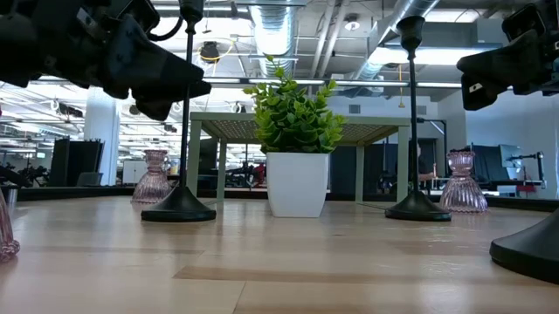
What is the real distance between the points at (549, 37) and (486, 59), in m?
0.073
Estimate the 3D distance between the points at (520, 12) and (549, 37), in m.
0.054
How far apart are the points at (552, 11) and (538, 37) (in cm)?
2.9
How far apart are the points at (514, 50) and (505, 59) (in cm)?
1.3
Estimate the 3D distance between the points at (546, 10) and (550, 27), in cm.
2.2
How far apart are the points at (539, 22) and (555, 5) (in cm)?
2.1
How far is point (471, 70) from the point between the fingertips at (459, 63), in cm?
1.6
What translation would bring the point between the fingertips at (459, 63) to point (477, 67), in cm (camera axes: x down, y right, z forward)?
0.8, 1.6, -0.8
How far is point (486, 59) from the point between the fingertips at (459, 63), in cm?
2.8
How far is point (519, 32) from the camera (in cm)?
37.6
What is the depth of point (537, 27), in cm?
35.4
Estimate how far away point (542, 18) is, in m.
0.345
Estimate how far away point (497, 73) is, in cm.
34.1
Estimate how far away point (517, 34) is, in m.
0.379
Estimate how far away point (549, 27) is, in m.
0.344
